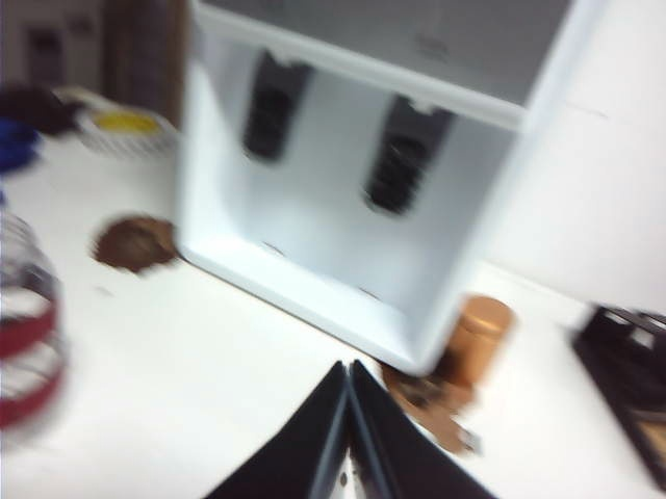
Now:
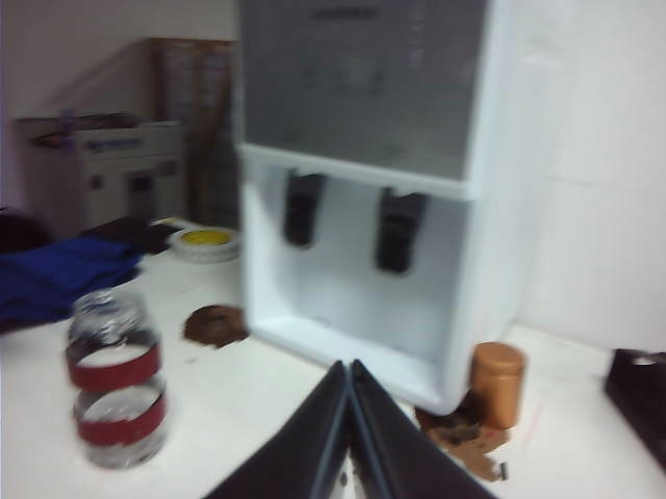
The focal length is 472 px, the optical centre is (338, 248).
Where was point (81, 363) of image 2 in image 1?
out of view
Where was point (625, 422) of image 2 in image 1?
[598, 381]
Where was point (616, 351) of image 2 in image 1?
[598, 308]
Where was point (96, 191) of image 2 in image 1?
out of view
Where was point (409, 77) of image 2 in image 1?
out of view
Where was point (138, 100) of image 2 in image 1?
out of view
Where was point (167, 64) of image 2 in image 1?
out of view
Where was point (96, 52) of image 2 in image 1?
out of view
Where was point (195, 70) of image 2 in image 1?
out of view
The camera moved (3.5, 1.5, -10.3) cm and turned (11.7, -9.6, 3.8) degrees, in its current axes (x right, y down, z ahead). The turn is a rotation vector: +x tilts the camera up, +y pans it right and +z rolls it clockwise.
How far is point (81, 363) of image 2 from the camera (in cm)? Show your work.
Match in image 1: out of view, so can't triangulate
Depth by eye: about 31.3 cm
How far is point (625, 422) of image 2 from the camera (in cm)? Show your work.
Match in image 1: (598, 381)
Lens distortion: small
Without the rotation = (598, 381) rotated by (-11.7, 9.6, -3.8) degrees = (757, 493)
Disparity in x = 757 - 625 = 132 px
Pixels from centre = 757 - 338 = 419 px
Depth = (focal length * move right - pixels from centre * move ahead) / disparity = (472 * 3.5 - 419 * (-10.3)) / 132 = (1652 - (-4315.7)) / 132 = 5967.7 / 132 = 45.2 cm
